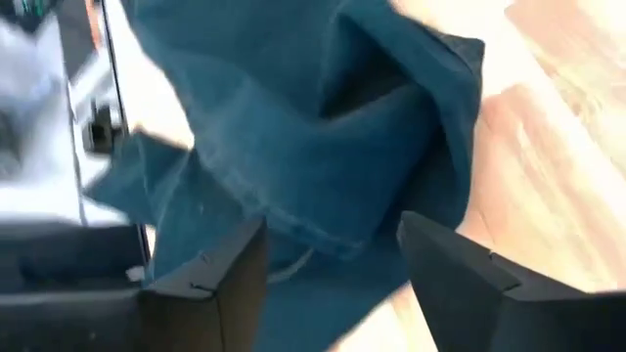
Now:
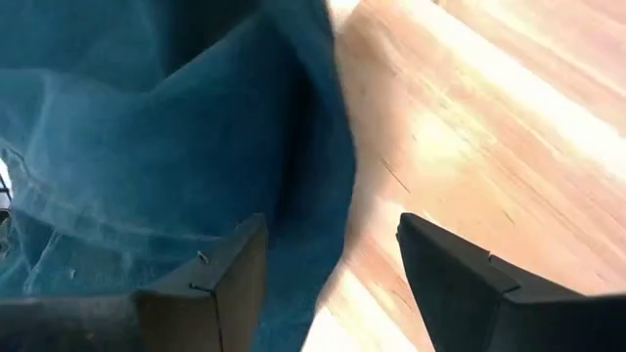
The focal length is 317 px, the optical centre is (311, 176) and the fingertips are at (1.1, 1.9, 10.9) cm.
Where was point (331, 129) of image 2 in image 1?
[453, 183]
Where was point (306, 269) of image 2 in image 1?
[389, 272]
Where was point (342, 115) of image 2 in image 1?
[467, 179]
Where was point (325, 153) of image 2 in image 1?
[439, 192]
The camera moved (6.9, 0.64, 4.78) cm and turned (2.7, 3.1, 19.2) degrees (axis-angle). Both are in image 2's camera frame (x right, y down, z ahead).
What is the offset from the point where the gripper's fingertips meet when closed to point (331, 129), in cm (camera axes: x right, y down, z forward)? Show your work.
Match in image 1: (453, 183)
Lens distortion: small
Corrected for the turn = (453, 183) rotated by (-2.7, -3.1, -19.2) degrees = (430, 154)
Parallax in x = 430 - 331 = 99 px
Pixels from centre = 430 - 311 = 119 px
Depth = (focal length * move right - pixels from centre * move ahead) / parallax = (317 * 6.9 - 119 * 4.78) / 99 = (2187.3 - 568.82) / 99 = 1618.48 / 99 = 16.3 cm
Right of the camera = (x - centre x) * depth / focal length = (331 - 311) * 16.3 / 317 = 1.0 cm
Down from the camera = (y - centre y) * depth / focal length = (129 - 176) * 16.3 / 317 = -2.4 cm
From the fingertips = (right, down, depth) - fingertips = (1.0, -2.4, 16.3) - (1.1, 1.9, 10.9) = (-0.1, -4.3, 5.4) cm
Between the fingers? no
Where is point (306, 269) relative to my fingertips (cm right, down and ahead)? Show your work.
Match in image 1: (389, 272)
Lens distortion: small
Corrected for the turn = (389, 272) rotated by (-2.7, -3.1, -19.2) degrees = (402, 258)
Parallax in x = 402 - 306 = 96 px
Pixels from centre = 402 - 311 = 91 px
Depth = (focal length * move right - pixels from centre * move ahead) / parallax = (317 * 6.9 - 91 * 4.78) / 96 = (2187.3 - 434.98) / 96 = 1752.32 / 96 = 18.3 cm
Right of the camera = (x - centre x) * depth / focal length = (306 - 311) * 18.3 / 317 = -0.3 cm
Down from the camera = (y - centre y) * depth / focal length = (269 - 176) * 18.3 / 317 = 5.4 cm
From the fingertips = (right, down, depth) - fingertips = (-0.3, 5.4, 18.3) - (1.1, 1.9, 10.9) = (-1.4, 3.5, 7.4) cm
Between the fingers? no
